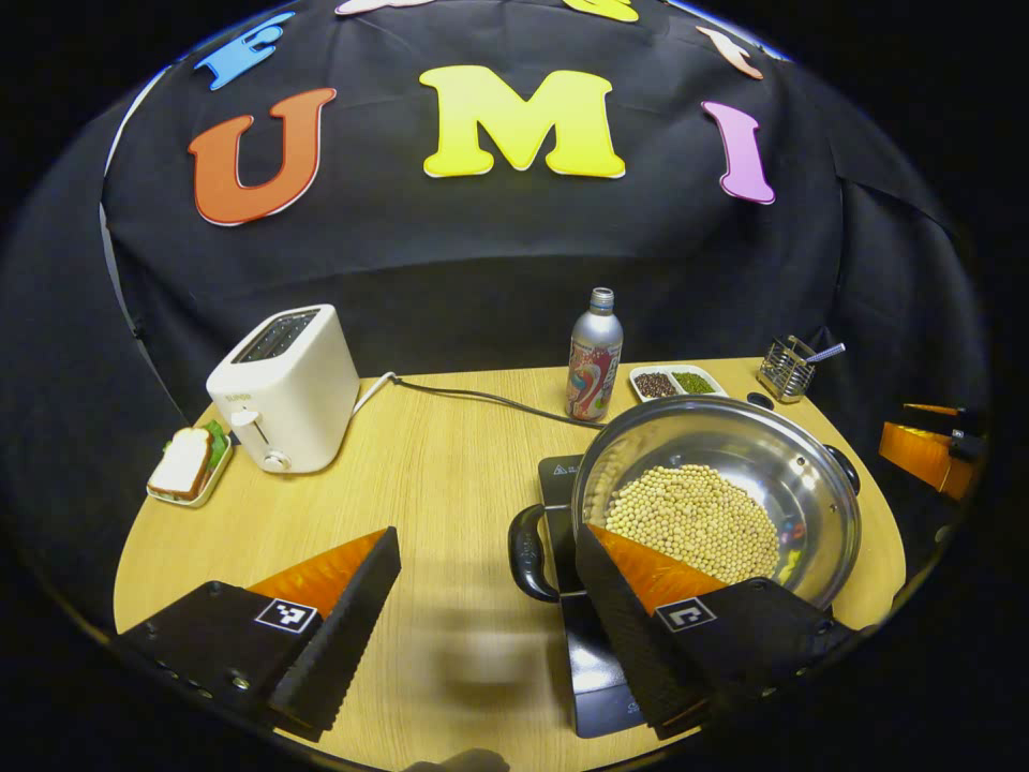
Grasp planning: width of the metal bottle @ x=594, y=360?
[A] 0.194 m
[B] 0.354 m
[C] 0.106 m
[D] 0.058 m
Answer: D
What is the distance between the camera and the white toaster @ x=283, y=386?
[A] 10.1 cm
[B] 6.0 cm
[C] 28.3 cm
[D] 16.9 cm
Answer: C
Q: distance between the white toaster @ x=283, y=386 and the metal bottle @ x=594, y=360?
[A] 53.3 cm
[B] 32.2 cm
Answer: B
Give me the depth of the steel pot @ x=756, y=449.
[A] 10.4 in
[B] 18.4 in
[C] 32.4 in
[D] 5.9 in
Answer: A
